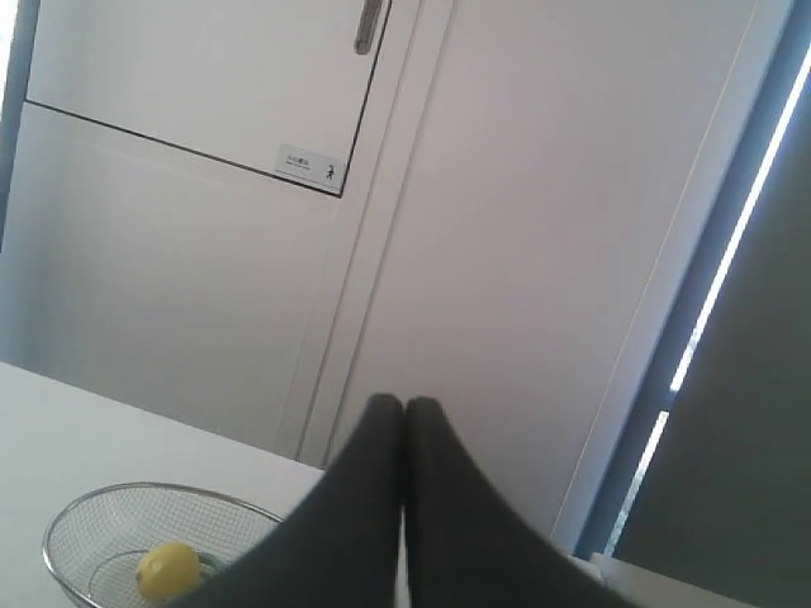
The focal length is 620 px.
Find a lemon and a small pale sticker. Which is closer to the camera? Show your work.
Lemon: at (167, 573), depth ≈ 62.3 cm
Small pale sticker: at (308, 167), depth ≈ 123.7 cm
Compare the depths: 62.3 < 123.7
Answer: lemon
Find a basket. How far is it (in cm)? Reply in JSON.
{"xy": [96, 541], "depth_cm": 69.6}
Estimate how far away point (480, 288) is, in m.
1.159
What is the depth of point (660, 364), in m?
1.100
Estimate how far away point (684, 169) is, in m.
1.060
